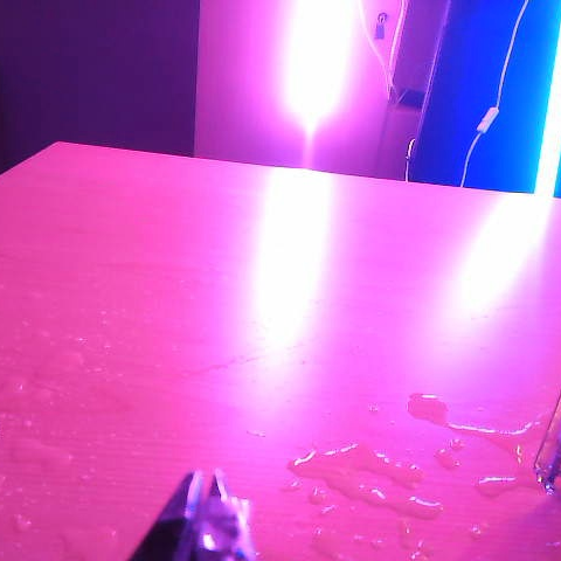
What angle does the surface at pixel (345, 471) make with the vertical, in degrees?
90
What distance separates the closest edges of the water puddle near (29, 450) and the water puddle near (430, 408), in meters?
0.222
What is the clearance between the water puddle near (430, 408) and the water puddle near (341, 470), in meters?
0.052
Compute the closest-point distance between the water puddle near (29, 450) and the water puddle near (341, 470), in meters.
0.125
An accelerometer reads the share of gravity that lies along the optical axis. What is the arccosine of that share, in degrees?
63
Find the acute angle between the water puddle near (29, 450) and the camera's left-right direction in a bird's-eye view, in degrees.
17
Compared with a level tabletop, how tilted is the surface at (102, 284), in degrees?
0
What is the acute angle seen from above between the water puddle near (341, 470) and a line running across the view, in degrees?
21
